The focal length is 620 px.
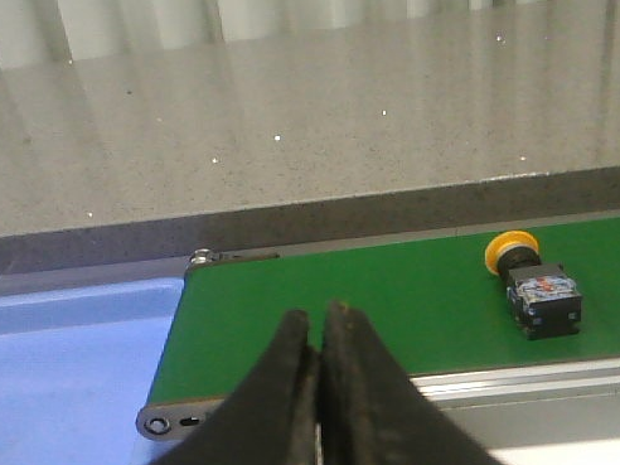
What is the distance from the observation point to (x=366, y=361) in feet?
0.302

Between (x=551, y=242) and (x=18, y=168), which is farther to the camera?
(x=18, y=168)

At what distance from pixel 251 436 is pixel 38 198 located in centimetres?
60.5

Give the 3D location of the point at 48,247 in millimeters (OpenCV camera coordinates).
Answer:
(-233, 13, 562)

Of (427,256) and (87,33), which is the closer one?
(427,256)

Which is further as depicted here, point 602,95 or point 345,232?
point 602,95

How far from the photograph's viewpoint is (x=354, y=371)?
89mm

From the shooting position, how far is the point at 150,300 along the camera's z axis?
0.576 m

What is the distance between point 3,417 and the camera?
0.491 m

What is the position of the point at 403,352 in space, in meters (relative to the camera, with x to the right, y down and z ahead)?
(0.060, 0.076, 0.396)

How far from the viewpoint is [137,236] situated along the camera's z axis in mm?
556

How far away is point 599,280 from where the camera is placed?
1.401ft

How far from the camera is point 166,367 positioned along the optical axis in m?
0.415

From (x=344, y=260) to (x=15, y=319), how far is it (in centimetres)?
31.4

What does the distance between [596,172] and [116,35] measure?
2.852 feet

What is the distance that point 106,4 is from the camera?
1.062 meters

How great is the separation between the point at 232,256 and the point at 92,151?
0.278 metres

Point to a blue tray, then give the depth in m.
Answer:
(24, 379), 0.528 m
